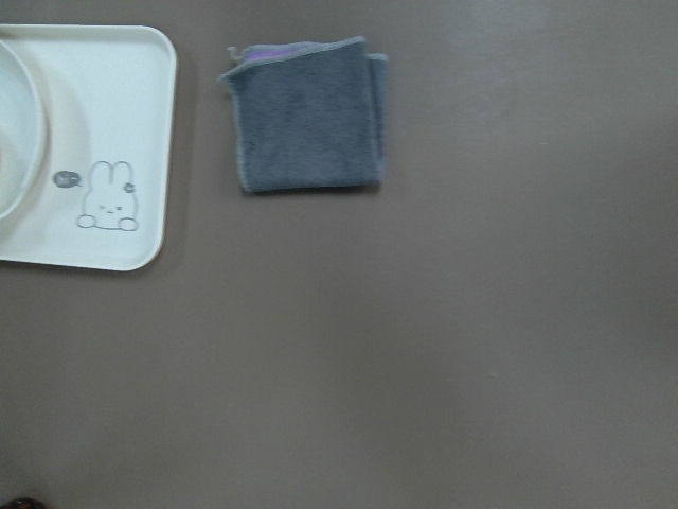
the surface at 480,167 observed depth ... 0.41 m.
measured distance the surface at 543,287 to the surface at 528,451 ... 0.13 m.
straight-line distance the surface at 49,101 to the surface at 492,170 ... 0.41 m.
Euclidean the surface at 549,21–the surface at 175,56 ... 0.33 m.
viewer distance to the surface at 543,287 ... 0.40 m.
camera distance difference the surface at 49,101 vs the surface at 528,451 ... 0.07 m.
the surface at 549,21 observed depth ... 0.41 m.
